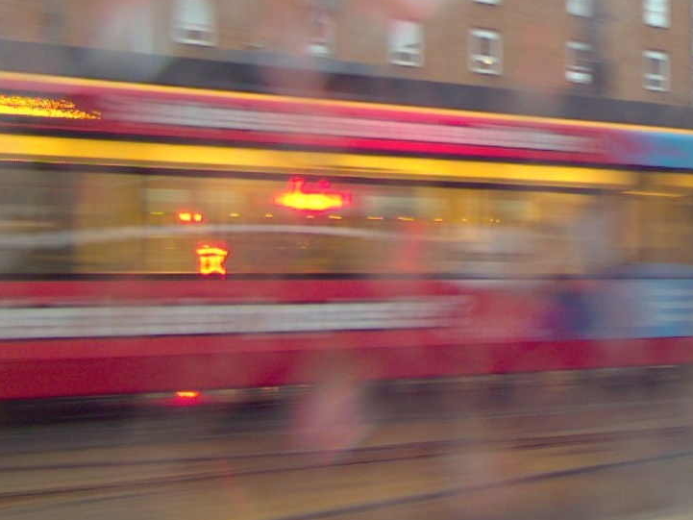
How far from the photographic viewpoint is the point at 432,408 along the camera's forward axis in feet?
32.0

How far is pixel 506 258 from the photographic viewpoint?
10093mm

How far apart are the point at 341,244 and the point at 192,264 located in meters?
1.43

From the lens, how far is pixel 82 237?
905 centimetres

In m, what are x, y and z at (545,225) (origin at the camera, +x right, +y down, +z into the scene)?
(2.17, -0.36, 10.21)

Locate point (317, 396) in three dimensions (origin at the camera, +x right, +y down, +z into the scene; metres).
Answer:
(-0.25, 1.29, 9.62)

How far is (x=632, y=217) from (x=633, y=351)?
1496 mm

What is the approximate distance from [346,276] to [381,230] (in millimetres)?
572

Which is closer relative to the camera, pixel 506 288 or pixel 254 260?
pixel 254 260

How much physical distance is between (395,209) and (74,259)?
300 cm

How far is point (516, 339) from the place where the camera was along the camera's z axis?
33.2ft

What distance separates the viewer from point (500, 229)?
10.1m

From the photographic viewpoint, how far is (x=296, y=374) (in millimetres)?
9490

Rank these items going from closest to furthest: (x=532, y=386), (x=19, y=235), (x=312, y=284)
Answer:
1. (x=19, y=235)
2. (x=312, y=284)
3. (x=532, y=386)

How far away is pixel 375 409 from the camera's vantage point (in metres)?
9.65

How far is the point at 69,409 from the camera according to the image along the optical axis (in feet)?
29.8

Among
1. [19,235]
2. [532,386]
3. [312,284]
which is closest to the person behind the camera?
[19,235]

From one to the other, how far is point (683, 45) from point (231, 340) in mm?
36432

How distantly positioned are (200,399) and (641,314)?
4871mm

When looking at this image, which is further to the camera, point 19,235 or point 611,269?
point 611,269

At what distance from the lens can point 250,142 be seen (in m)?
9.35

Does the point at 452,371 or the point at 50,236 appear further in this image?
the point at 452,371

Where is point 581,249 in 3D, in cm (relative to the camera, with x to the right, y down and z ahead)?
(260, -11, 1031)
